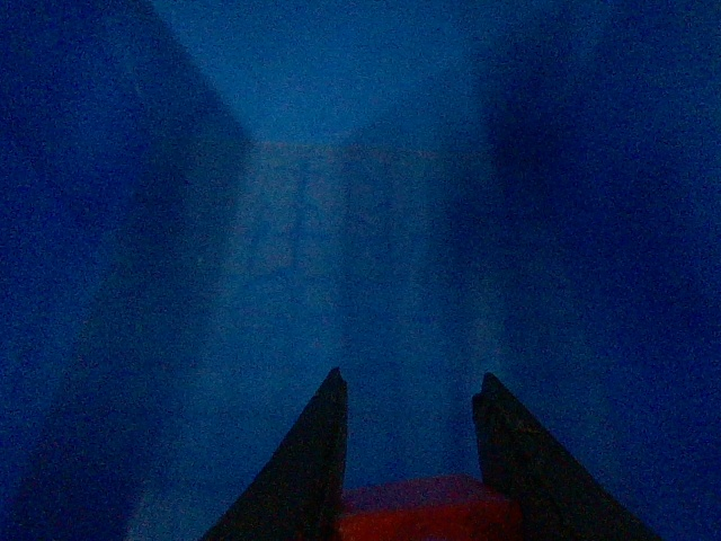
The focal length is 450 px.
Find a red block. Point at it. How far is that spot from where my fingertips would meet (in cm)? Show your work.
Where the fingertips would meet: at (409, 380), depth ≈ 10.1 cm
Red block: at (452, 507), depth ≈ 6.9 cm
Forward = object depth - fingertip depth = 6.9 - 10.1 = -3.2 cm
Right of the fingertips ≈ 0.4 cm
Down from the fingertips ≈ 1.2 cm
Distance = sqrt(forward^2 + right^2 + down^2) = sqrt((-3.2)^2 + 0.4^2 + 1.2^2) = 3.4 cm
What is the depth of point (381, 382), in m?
0.24
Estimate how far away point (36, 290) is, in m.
0.23
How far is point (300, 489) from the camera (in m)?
0.07
